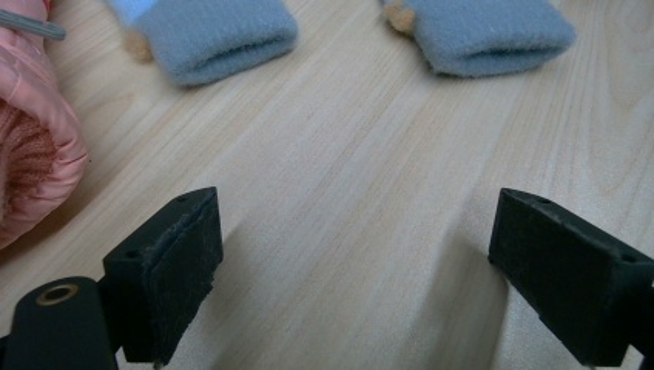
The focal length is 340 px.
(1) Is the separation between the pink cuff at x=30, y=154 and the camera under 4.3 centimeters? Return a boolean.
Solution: False
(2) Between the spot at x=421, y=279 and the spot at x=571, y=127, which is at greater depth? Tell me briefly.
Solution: The spot at x=571, y=127, it's more distant.
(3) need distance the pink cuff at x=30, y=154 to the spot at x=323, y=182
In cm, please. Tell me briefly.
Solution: Somewhere around 8.3 centimeters.
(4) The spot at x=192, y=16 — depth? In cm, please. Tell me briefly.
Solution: Roughly 13.0 centimeters.
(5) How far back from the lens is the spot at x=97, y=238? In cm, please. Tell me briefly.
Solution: About 10.5 centimeters.
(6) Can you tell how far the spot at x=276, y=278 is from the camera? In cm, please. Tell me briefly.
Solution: Approximately 10.0 centimeters.
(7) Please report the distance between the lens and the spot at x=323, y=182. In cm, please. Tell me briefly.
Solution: The depth is 11.4 centimeters.
